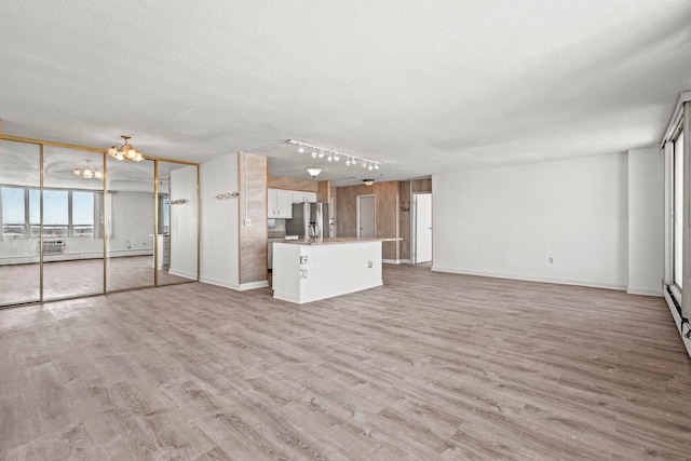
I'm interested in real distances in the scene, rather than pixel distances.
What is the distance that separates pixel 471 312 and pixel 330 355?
2536 millimetres

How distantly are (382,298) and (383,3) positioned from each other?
15.1ft

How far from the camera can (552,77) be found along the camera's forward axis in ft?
10.3

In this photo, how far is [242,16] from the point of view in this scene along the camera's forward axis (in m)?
2.22

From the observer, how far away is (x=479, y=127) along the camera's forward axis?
4824mm

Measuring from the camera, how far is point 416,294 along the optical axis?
6.27 m

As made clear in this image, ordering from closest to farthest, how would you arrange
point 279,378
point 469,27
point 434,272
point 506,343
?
point 469,27 → point 279,378 → point 506,343 → point 434,272

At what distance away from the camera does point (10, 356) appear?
3279mm

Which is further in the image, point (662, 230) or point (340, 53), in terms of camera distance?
point (662, 230)

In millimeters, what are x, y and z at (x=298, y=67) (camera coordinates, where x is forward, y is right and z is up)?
(2938, -401, 1393)

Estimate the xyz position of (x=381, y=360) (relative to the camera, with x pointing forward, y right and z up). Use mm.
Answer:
(3203, 337, -1207)

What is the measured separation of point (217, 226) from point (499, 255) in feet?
21.1

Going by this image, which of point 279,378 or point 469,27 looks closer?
point 469,27

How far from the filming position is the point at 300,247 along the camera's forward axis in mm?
5602

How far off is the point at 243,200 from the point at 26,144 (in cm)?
337

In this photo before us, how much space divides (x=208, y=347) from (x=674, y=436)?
368cm

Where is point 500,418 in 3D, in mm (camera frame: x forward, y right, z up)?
(2236, 1007, -1222)

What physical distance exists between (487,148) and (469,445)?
5.30m

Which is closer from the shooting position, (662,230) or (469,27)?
(469,27)

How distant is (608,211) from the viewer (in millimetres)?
6727

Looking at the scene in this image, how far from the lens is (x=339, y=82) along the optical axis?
3244 millimetres

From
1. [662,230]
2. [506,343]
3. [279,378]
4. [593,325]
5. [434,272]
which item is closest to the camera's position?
[279,378]

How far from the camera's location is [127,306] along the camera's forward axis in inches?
211
